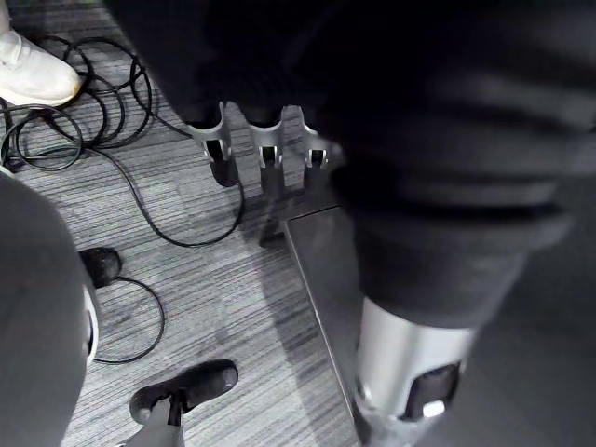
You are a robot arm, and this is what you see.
**Question:** I'd like the distance from the camera to the spot at pixel [84, 82]. Don't use digits.
**Answer:** Fifty centimetres.

**Question:** For this image, determine the depth of the spot at pixel [287, 353]. Don't use digits.
**Answer:** Sixty-four centimetres.

**Question:** From the camera's point of view, is the spot at pixel [335, 345] more than 20 centimetres away? Yes or no?
**Answer:** Yes.

**Question:** please estimate depth for the spot at pixel [33, 282]
Don't use digits.
**Answer:** Sixteen centimetres.

**Question:** How far off is the spot at pixel [174, 240] from whoever took this picture? Don't use digits.
**Answer:** Fifty-five centimetres.

**Question:** Along the viewing direction, how far away is the spot at pixel [536, 392]? Don't use digits.
**Answer:** Sixteen centimetres.

